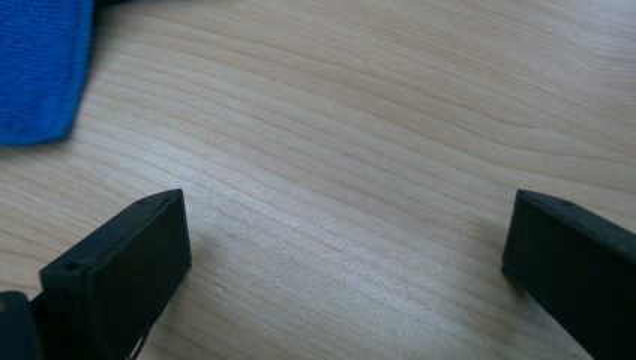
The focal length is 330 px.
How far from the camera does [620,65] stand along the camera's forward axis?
13.2 centimetres

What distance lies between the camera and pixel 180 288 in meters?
0.093

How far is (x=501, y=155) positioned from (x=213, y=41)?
12.2 centimetres

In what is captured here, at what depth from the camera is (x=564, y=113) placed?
0.398 feet

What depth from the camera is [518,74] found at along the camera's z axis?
0.130 m

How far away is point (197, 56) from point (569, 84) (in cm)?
15.0

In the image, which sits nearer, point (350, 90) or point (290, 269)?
point (290, 269)

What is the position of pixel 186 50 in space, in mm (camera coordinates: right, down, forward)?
(-55, -54, 136)

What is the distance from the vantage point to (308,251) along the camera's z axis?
0.099 meters

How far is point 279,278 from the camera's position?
0.313 feet

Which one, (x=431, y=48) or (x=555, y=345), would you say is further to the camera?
(x=431, y=48)

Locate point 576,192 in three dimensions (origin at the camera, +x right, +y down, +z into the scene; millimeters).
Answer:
(86, 4, 108)

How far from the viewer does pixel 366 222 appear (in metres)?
0.103

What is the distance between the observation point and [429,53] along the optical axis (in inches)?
5.32

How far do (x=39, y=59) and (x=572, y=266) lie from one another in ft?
0.585

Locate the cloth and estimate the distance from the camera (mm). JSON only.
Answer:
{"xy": [36, 66], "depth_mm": 122}

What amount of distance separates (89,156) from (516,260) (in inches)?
5.36

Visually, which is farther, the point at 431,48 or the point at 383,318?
the point at 431,48
